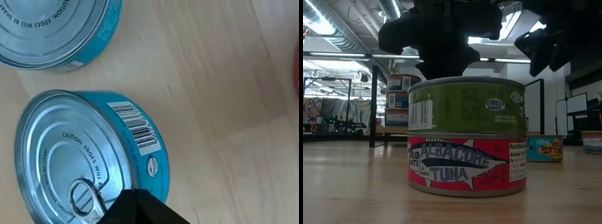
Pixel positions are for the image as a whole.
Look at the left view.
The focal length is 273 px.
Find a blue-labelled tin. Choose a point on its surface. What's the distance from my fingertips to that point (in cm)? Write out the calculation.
Where the fingertips would meet: at (136, 200), depth ≈ 11.0 cm
Blue-labelled tin: at (84, 168), depth ≈ 12.1 cm
Ahead = object depth - fingertip depth = 12.1 - 11.0 = 1.1 cm
Right of the fingertips ≈ -2.2 cm
Down from the fingertips ≈ -1.2 cm
Total distance = √(ahead² + right² + down²) = √(1.1² + (-2.2)² + (-1.2)²) = 2.7 cm
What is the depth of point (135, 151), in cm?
11.2
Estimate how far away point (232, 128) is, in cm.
15.6
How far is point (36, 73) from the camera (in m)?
0.17
